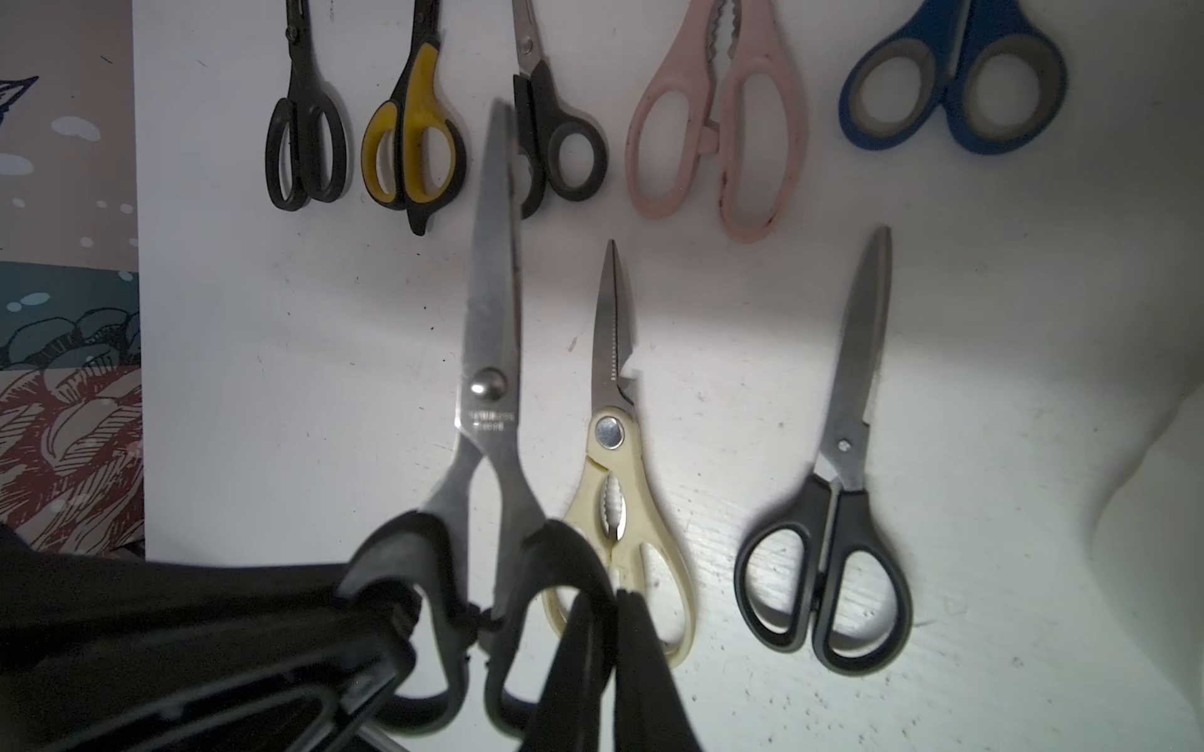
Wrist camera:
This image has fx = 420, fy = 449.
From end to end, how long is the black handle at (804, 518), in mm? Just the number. 60
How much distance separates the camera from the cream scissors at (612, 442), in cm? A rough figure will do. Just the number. 21
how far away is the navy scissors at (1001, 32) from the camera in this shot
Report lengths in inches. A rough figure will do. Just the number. 6
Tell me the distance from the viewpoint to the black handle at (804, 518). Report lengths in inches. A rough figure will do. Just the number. 7
